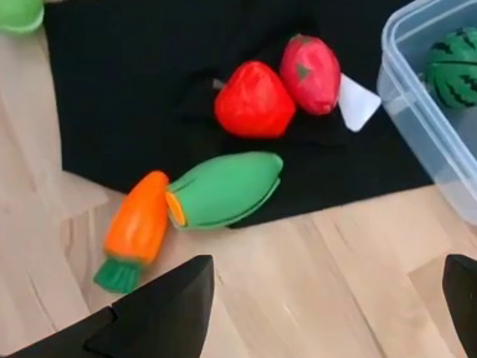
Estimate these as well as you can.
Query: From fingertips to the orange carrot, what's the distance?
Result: 212 mm
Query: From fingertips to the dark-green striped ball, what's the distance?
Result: 253 mm
